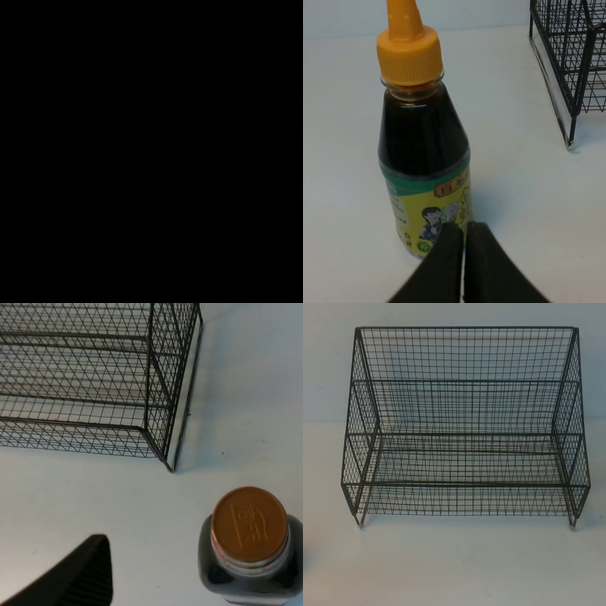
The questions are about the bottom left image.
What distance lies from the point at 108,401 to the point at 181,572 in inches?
9.99

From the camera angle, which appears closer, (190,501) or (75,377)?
(190,501)

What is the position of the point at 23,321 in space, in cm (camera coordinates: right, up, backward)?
(-20.1, 21.2, -64.5)

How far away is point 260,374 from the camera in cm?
49.4

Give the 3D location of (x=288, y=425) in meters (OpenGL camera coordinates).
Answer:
(0.168, 0.036, -0.453)

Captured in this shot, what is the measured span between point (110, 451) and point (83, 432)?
5.2 centimetres

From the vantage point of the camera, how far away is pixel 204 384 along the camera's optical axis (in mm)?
511

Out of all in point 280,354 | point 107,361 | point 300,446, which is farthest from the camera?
point 107,361

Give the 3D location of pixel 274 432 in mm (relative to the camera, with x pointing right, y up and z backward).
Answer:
(150, 27, -454)

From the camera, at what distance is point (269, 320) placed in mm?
528

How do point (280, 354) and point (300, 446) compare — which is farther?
point (280, 354)

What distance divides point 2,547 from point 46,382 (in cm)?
24.0

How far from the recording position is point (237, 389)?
49.4 centimetres

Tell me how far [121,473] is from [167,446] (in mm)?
82

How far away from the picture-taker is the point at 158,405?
46.2cm

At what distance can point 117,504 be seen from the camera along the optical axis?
0.470 m

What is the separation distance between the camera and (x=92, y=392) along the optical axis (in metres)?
0.552

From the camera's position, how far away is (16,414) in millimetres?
574

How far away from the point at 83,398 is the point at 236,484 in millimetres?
251

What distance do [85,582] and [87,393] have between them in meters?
0.471

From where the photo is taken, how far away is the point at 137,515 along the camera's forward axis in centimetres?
45.6

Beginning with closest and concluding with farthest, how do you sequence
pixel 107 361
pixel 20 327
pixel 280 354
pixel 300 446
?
pixel 300 446 < pixel 280 354 < pixel 107 361 < pixel 20 327

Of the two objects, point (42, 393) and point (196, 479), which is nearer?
point (196, 479)
